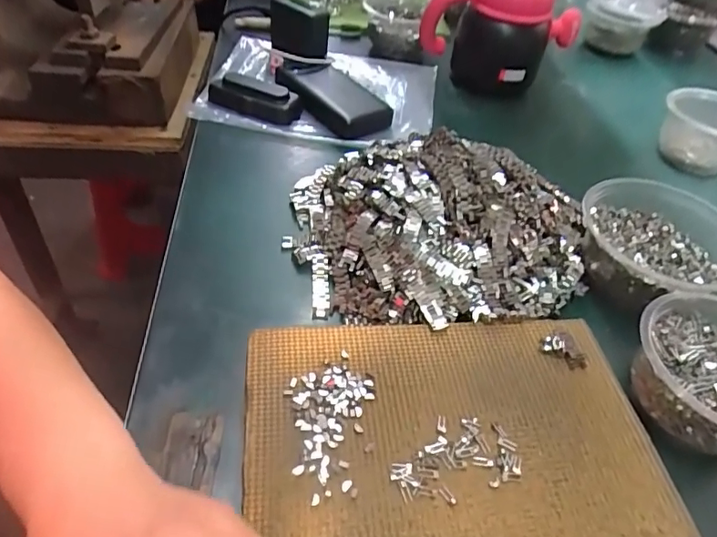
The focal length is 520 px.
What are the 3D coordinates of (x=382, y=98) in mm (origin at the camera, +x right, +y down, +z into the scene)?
(28, -204, 628)

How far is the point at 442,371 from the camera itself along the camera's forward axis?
0.367 meters

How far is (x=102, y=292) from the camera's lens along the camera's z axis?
1367 mm

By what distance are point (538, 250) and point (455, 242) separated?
7.7 centimetres

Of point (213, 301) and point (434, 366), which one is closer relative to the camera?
point (434, 366)

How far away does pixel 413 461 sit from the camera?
0.321 metres

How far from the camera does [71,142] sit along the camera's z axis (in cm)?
55.9

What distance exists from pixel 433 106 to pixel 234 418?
45.2 centimetres

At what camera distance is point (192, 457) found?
1.042 ft

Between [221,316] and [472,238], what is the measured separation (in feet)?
0.682

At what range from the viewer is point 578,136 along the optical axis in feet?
2.529

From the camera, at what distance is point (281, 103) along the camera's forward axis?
0.584 meters

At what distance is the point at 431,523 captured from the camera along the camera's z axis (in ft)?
0.975

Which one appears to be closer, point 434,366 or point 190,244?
point 434,366

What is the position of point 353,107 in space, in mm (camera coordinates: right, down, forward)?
(-7, -186, 604)

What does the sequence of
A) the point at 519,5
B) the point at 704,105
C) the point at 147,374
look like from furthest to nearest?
the point at 519,5 → the point at 704,105 → the point at 147,374

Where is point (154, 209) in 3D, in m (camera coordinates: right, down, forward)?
(-0.497, -0.143, 1.271)

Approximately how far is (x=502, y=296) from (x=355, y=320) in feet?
0.385

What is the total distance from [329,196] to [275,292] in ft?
0.382

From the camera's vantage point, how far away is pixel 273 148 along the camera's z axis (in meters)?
0.561

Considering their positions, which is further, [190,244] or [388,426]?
[190,244]

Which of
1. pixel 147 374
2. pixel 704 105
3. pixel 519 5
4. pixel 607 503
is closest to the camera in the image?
pixel 607 503

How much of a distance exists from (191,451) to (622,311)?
35.3 cm
